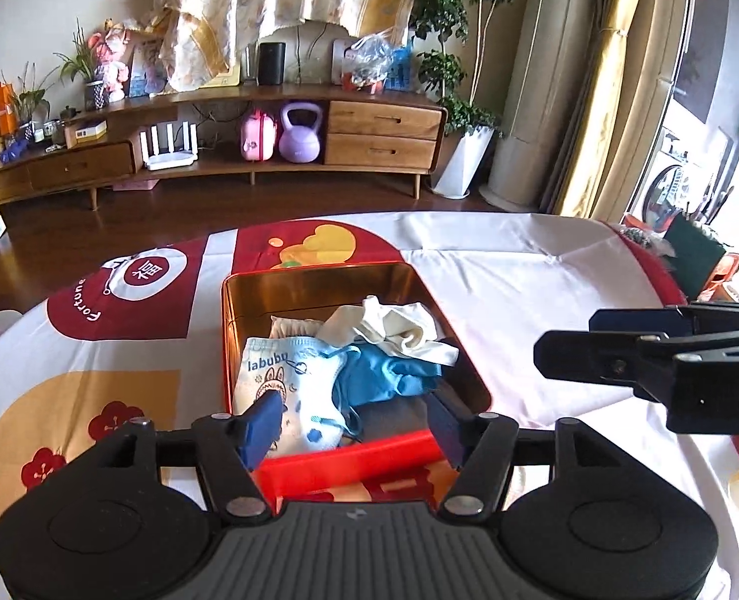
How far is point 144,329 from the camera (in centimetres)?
32.4

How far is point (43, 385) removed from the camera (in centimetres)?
24.8

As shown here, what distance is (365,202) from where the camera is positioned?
163.0 cm

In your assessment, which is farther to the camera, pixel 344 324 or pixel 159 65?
pixel 159 65

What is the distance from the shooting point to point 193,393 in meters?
0.28

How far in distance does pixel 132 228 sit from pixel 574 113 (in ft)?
6.63

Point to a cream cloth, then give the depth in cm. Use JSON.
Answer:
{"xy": [399, 330], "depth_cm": 28.1}

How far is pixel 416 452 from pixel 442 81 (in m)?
1.72

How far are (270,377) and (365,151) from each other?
4.706 feet

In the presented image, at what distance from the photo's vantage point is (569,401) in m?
0.33

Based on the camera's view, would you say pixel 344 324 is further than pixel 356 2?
No

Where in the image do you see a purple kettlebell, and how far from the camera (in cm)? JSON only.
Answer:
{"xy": [299, 134], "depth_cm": 142.5}

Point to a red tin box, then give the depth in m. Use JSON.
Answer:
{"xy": [349, 461], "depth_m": 0.214}

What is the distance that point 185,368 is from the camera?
0.987 ft

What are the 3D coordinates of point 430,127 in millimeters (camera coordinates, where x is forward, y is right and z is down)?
(1501, 274, -758)

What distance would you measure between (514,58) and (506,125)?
368mm

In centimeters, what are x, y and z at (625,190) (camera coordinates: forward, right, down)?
(148.3, 128.4, -55.4)

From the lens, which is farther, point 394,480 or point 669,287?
point 669,287

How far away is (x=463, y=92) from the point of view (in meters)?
1.56

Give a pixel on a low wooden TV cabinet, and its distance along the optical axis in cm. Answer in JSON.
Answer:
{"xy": [384, 136], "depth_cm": 148.9}

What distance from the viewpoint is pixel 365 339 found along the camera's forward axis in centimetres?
28.4

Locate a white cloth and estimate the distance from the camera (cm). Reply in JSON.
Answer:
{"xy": [533, 285], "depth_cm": 47.6}

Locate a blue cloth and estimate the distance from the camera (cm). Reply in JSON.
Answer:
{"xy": [389, 374], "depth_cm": 27.0}
